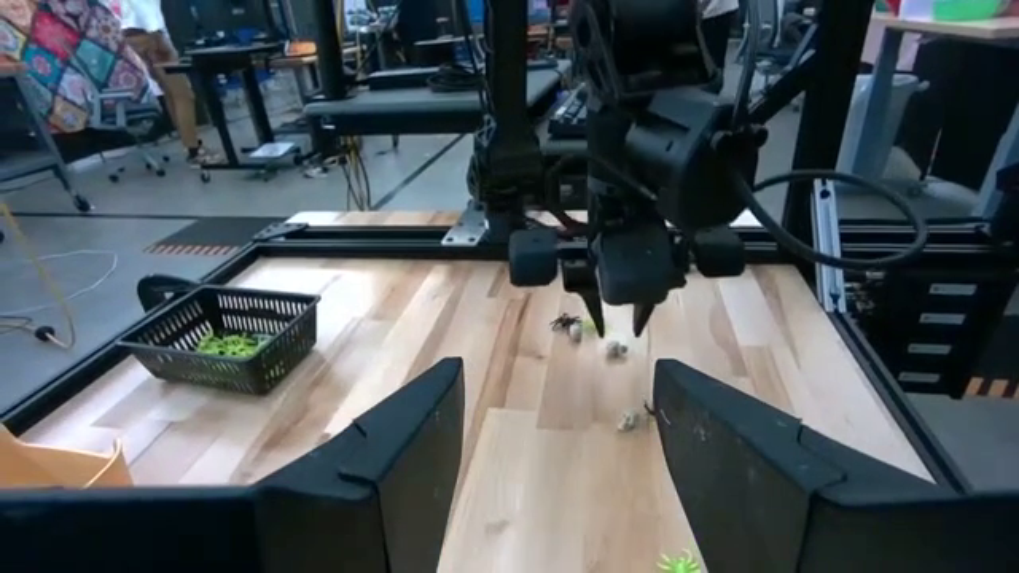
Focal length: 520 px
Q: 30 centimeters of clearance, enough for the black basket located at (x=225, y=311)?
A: Yes
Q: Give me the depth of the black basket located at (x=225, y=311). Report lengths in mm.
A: 557
